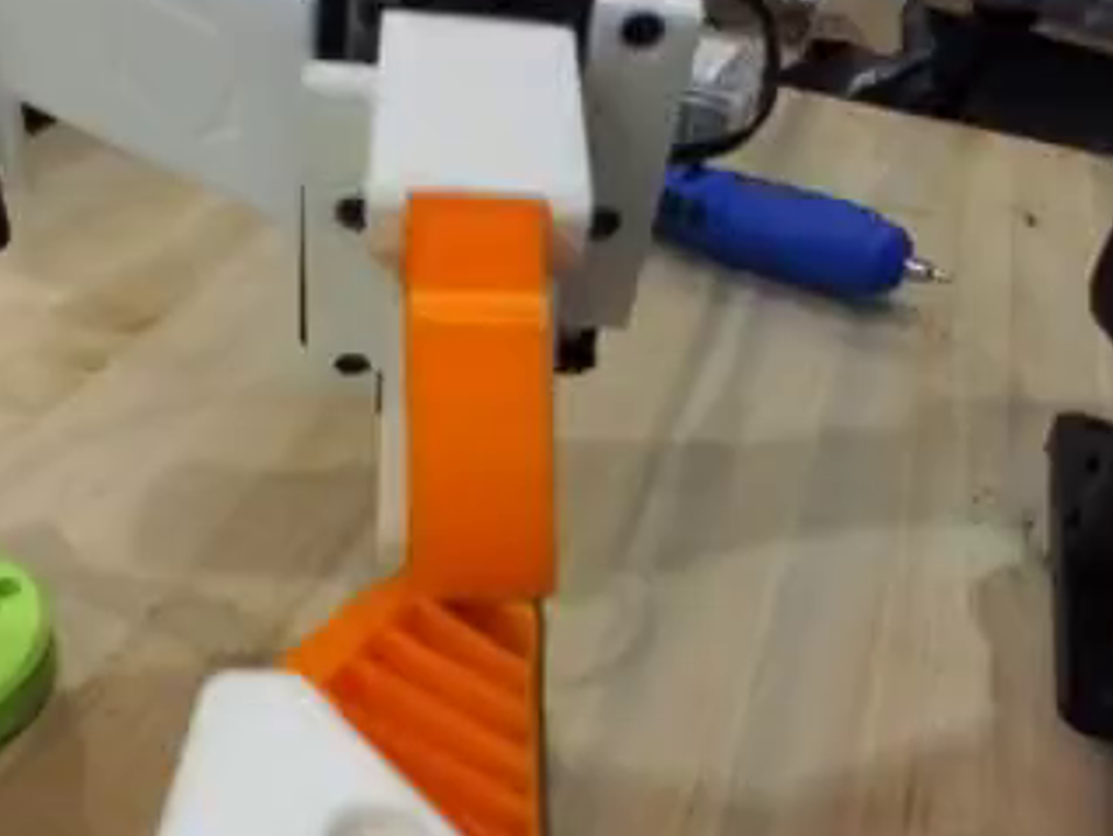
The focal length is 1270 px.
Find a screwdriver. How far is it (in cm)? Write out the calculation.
Pixel: (789, 236)
Edges: (793, 286), (816, 194)
Size in pixels = sqrt((816 - 793)^2 + (286 - 194)^2) = 95 px
Real size ≈ 4.6 cm
Depth = focal length * real size / size in pixels = 1270 * 4.6 / 95 = 61.5 cm
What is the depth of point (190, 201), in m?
0.647
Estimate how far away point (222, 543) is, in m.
0.439
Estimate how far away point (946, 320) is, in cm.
64.9
